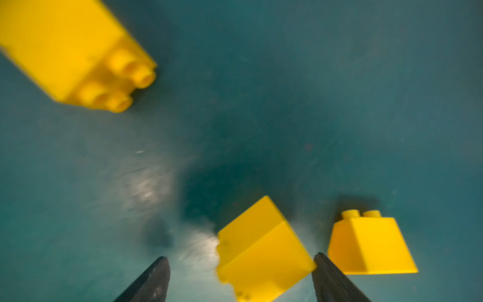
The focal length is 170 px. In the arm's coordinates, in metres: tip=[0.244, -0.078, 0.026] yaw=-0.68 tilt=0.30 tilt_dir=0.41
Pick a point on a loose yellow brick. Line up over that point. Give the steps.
Loose yellow brick: pixel (264, 251)
Spot straight below the gripper: (239, 252)
Offset right in the image ≈ 0.009 m
Offset up in the image ≈ 0.011 m
Image right, in the arm's axes = (cos(yaw), sin(yaw)) = (cos(-0.68), sin(-0.68)) = (0.778, -0.629)
Image up, in the arm's axes = (-sin(yaw), cos(yaw)) = (0.629, 0.778)
Move = offset right × image right + offset up × image up = 0.009 × (0.778, -0.629) + 0.011 × (0.629, 0.778) = (0.014, 0.003) m
New position = tip + move = (0.244, -0.078) + (0.014, 0.003) = (0.258, -0.075) m
Length of the move = √(0.014² + 0.003²) = 0.014 m
Lined up before moving (within 0.02 m)? 0.014 < 0.02, so yes
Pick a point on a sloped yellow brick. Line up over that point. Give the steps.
Sloped yellow brick: pixel (371, 246)
Spot straight below the gripper: (239, 252)
Offset right in the image ≈ 0.075 m
Offset up in the image ≈ 0.001 m
Image right, in the arm's axes = (cos(yaw), sin(yaw)) = (cos(-0.68), sin(-0.68)) = (0.778, -0.629)
Image up, in the arm's axes = (-sin(yaw), cos(yaw)) = (0.629, 0.778)
Move = offset right × image right + offset up × image up = 0.075 × (0.778, -0.629) + 0.001 × (0.629, 0.778) = (0.059, -0.046) m
New position = tip + move = (0.244, -0.078) + (0.059, -0.046) = (0.303, -0.124) m
Length of the move = √(0.059² + (-0.046)²) = 0.075 m
Lined up before moving (within 0.02 m)? 0.075 ≥ 0.02, so no
